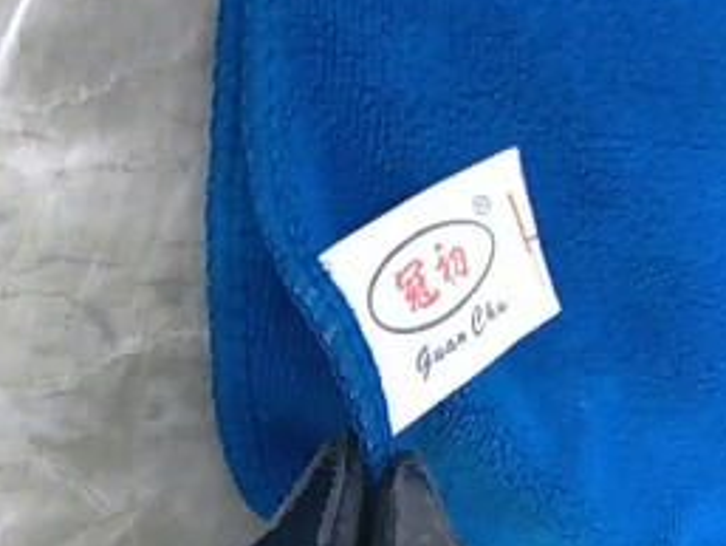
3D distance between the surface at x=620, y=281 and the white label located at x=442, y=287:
3.2 cm
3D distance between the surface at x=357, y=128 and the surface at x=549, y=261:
3.6 cm
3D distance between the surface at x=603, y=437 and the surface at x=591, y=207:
4.0 cm
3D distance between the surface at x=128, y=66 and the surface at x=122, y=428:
5.0 cm
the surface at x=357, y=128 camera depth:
15.0 cm
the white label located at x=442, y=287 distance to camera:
15.6 cm
